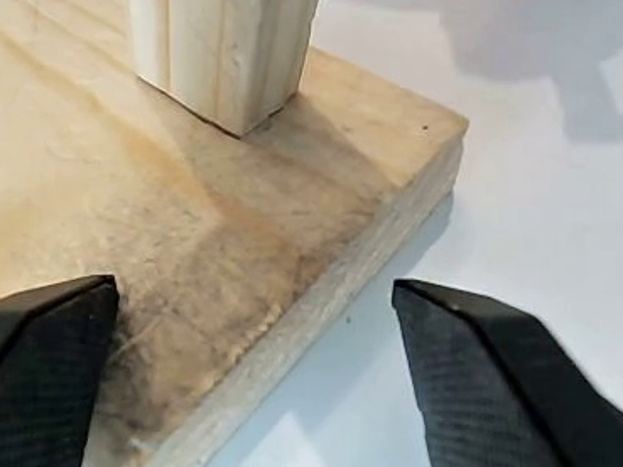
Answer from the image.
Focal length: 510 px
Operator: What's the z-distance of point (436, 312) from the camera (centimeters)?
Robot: 8.3 centimeters
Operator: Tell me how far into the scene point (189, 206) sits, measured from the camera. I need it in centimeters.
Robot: 11.0 centimeters
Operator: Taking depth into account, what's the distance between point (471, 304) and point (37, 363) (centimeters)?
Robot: 6.5 centimeters
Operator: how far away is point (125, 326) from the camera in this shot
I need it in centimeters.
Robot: 9.4 centimeters
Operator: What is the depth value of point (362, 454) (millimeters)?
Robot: 112 millimeters
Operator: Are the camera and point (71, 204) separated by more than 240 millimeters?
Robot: No
